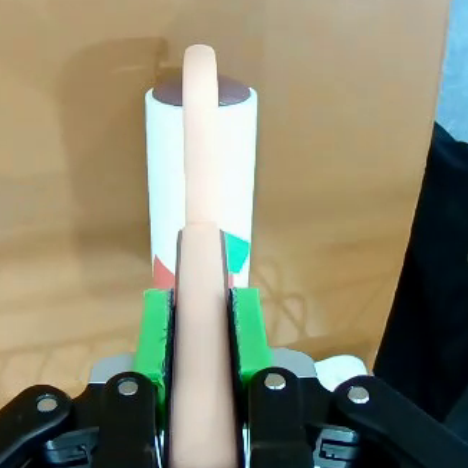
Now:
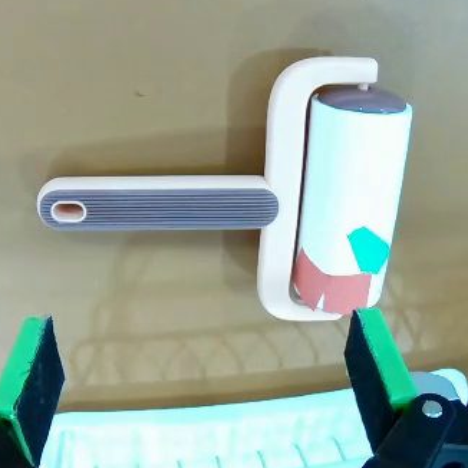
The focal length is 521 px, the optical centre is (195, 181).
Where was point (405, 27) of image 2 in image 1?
[255, 5]
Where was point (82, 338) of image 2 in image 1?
out of view
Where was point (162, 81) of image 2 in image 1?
out of view
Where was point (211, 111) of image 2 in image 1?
[42, 114]
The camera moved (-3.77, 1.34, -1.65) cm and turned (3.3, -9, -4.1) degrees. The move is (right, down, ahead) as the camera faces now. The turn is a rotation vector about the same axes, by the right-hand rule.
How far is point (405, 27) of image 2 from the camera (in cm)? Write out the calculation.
Match in image 1: (255, 5)
Lens distortion: too large to triangulate
Estimated depth: about 24.3 cm
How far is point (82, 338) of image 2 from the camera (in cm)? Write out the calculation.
Match in image 1: out of view, so can't triangulate
Estimated depth: about 28.9 cm
